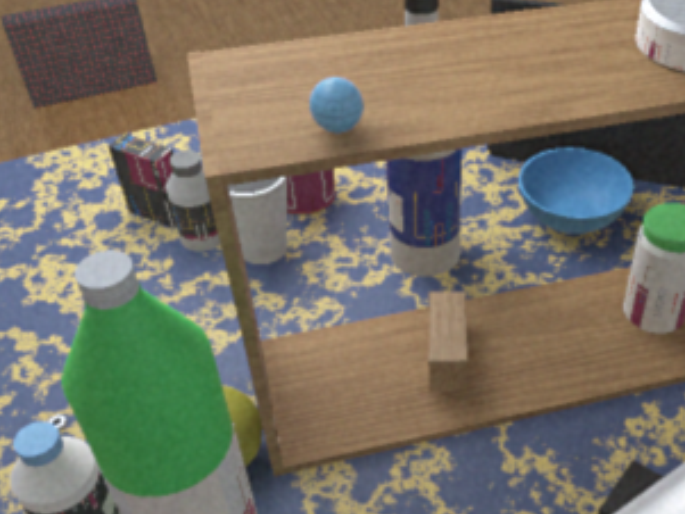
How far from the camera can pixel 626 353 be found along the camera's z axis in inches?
31.87

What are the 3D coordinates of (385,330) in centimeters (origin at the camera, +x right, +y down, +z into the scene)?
(4.2, 7.3, 85.7)

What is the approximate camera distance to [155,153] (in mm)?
960

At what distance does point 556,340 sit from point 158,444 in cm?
43.2

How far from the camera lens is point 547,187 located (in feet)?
3.280

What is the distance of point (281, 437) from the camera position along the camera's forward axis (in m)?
0.773

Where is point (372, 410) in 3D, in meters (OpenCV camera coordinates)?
(0.026, 0.138, 0.786)

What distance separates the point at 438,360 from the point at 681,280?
9.25 inches

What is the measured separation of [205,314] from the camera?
2.973 feet

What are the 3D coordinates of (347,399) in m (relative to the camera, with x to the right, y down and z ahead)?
(0.004, 0.129, 0.798)

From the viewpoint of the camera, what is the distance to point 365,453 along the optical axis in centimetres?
76.0

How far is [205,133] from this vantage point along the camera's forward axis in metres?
0.578

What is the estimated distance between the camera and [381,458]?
2.488 ft

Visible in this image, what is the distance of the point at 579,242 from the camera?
3.101ft
